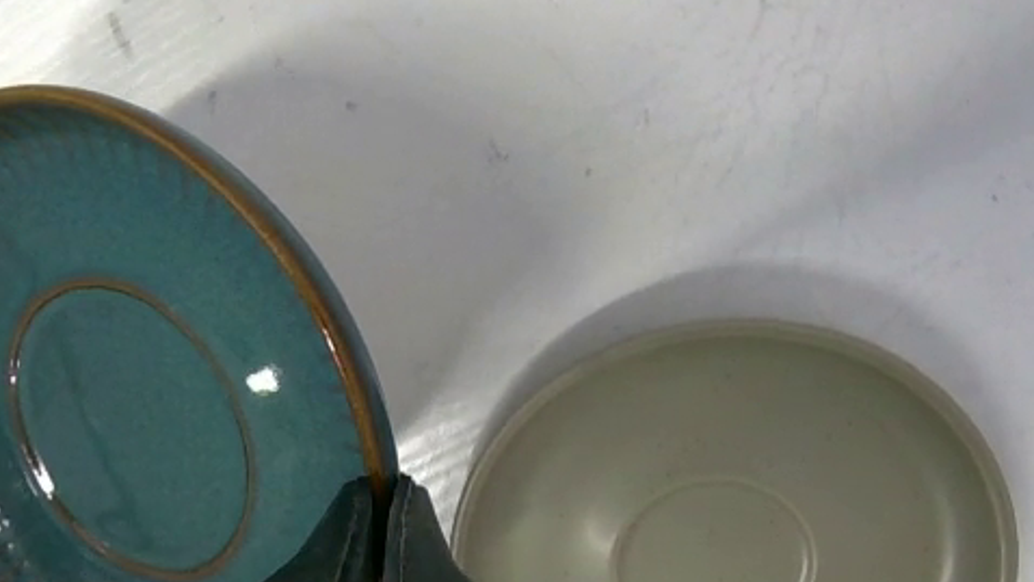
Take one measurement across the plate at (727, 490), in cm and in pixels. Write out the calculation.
Physical size ≈ 13.9 cm
Edges: (491, 442), (1013, 576)
Size in pixels = sqrt((1013 - 491)^2 + (576 - 442)^2) = 539 px
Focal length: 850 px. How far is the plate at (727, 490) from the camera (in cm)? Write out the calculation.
Distance = focal length * physical size / size in pixels = 850 * 13.9 / 539 = 21.9 cm
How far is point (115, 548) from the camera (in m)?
0.197
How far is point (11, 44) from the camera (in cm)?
22.6
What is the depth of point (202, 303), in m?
0.162
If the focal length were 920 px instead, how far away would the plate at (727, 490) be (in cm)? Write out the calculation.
Distance = focal length * physical size / size in pixels = 920 * 13.9 / 539 = 23.7 cm
